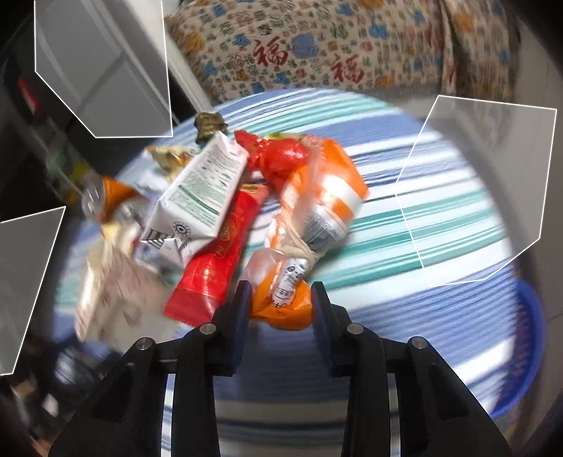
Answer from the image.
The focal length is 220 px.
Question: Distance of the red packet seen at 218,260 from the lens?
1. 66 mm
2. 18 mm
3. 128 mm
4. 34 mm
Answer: 3.

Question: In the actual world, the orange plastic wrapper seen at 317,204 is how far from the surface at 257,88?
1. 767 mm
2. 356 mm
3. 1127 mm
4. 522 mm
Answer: 1.

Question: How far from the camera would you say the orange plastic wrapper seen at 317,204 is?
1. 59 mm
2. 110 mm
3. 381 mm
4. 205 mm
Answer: 2.

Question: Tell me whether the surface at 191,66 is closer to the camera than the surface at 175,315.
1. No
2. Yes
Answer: 1.

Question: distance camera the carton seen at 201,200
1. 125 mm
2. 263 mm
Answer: 1.

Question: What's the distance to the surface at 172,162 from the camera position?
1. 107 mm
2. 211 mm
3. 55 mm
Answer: 2.

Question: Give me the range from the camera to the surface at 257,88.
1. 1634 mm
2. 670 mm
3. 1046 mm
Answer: 2.

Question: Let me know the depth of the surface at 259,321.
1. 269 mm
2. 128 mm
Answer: 2.

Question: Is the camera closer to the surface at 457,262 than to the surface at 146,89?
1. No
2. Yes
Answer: 2.

